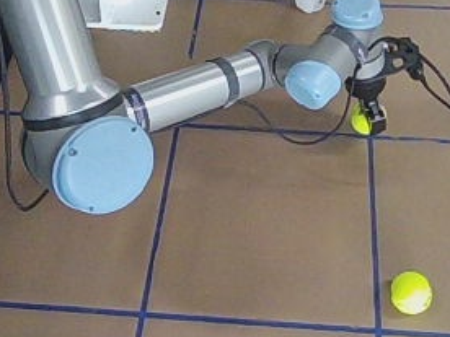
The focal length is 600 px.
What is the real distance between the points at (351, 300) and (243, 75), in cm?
42.8
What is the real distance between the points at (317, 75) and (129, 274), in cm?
49.0
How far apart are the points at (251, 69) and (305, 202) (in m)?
0.312
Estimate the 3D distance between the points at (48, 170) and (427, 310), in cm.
67.6
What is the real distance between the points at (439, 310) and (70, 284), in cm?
64.0
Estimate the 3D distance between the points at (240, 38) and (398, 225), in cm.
57.4
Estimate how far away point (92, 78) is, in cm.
66.9
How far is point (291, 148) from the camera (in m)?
1.224
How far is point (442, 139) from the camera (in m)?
1.239
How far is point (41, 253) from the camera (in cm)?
109.1
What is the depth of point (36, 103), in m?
0.665
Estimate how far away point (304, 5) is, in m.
1.420
